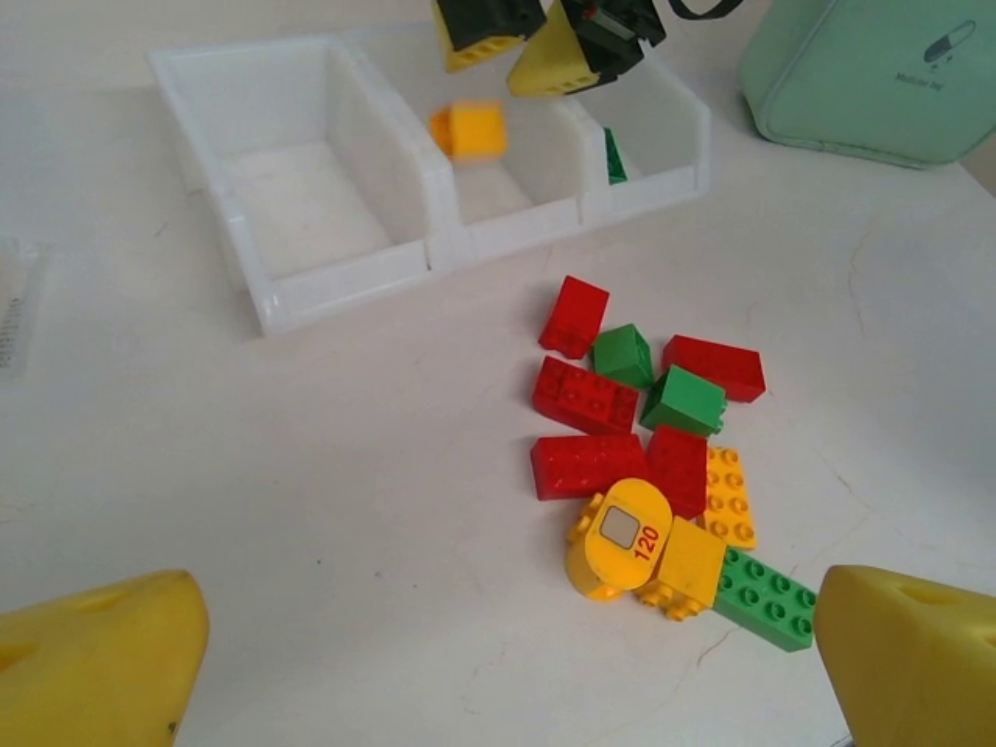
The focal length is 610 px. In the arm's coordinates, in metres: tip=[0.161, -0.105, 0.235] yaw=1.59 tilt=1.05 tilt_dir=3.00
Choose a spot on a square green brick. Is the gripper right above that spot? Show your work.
Square green brick: at (620, 350)
Where the gripper would land: (385, 714)
Offset right in the picture: about 0.127 m
Offset up in the picture: about 0.203 m
Picture right, in the arm's axes = (cos(yaw), sin(yaw)) = (cos(1.59), sin(1.59)) = (-0.019, 1.000)
Picture up, in the arm's axes = (-sin(yaw), cos(yaw)) = (-1.000, -0.019)
Move = offset right * picture right + offset up * picture up = 0.127 * (-0.019, 1.000) + 0.203 * (-1.000, -0.019) = (-0.205, 0.123) m
Goal = tip + move = (0.161, -0.105) + (-0.205, 0.123) = (-0.044, 0.018) m
Distance to move = sqrt((-0.205)^2 + 0.123^2) = 0.239 m
Lined up (within 0.02 m)? 0.239 >= 0.02, so no
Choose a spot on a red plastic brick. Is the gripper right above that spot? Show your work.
Red plastic brick: at (727, 366)
Where the gripper would land: (385, 714)
Offset right in the picture: about 0.205 m
Offset up in the picture: about 0.204 m
Picture right, in the arm's axes = (cos(yaw), sin(yaw)) = (cos(1.59), sin(1.59)) = (-0.019, 1.000)
Picture up, in the arm's axes = (-sin(yaw), cos(yaw)) = (-1.000, -0.019)
Move = offset right * picture right + offset up * picture up = 0.205 * (-0.019, 1.000) + 0.204 * (-1.000, -0.019) = (-0.208, 0.201) m
Goal = tip + move = (0.161, -0.105) + (-0.208, 0.201) = (-0.047, 0.096) m
Distance to move = sqrt((-0.208)^2 + 0.201^2) = 0.289 m
Lined up (within 0.02 m)? 0.289 >= 0.02, so no
